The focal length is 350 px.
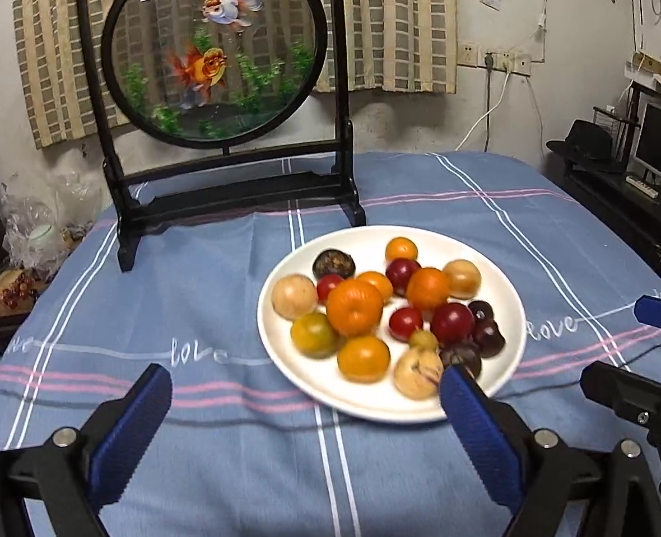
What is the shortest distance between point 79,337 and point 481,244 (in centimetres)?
50.9

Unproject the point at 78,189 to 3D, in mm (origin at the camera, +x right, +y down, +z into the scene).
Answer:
(-929, -298, 1004)

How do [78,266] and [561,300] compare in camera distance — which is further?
[78,266]

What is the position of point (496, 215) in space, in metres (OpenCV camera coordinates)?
(0.254, -0.080, 0.478)

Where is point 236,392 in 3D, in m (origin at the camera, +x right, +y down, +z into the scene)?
(-0.075, 0.102, 0.261)

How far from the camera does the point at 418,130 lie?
1120 millimetres

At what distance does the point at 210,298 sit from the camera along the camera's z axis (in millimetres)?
364

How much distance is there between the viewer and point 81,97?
78.2 cm

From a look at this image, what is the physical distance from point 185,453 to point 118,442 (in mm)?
194

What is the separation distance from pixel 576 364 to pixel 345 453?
9.49 inches

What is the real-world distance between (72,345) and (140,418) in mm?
312

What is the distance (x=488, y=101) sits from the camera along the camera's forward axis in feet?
3.510

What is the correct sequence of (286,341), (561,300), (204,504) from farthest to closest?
(561,300)
(286,341)
(204,504)

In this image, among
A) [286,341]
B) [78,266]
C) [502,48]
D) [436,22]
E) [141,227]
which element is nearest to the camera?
[286,341]

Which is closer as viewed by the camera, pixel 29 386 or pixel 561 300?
pixel 29 386

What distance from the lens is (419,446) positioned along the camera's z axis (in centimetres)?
23.2

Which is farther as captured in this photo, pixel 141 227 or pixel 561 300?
pixel 141 227

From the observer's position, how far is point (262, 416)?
0.250 meters

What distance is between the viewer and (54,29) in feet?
1.994

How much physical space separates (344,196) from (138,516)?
18.68 inches

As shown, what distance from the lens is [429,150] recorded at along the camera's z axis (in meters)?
1.173

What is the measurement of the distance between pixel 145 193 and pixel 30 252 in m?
0.709

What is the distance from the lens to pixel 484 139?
114.3cm
